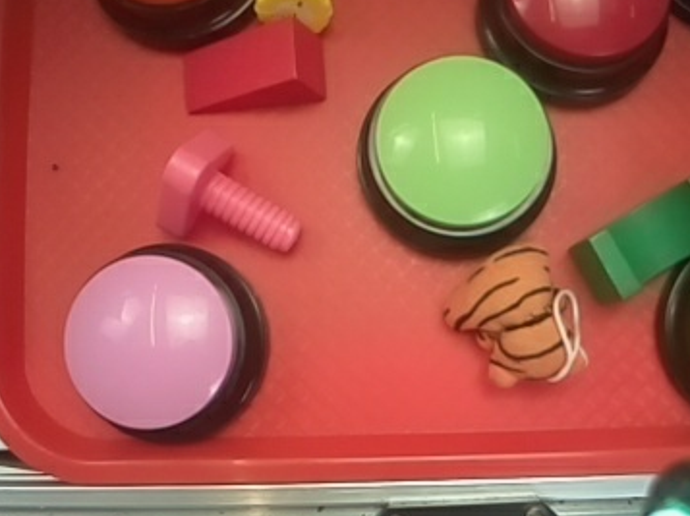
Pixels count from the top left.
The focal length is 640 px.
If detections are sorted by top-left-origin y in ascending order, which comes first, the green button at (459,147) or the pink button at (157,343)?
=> the green button
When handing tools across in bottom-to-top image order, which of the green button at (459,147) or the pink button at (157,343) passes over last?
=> the green button
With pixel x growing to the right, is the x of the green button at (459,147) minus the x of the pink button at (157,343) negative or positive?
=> positive
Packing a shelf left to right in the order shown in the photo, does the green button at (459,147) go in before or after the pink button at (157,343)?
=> after
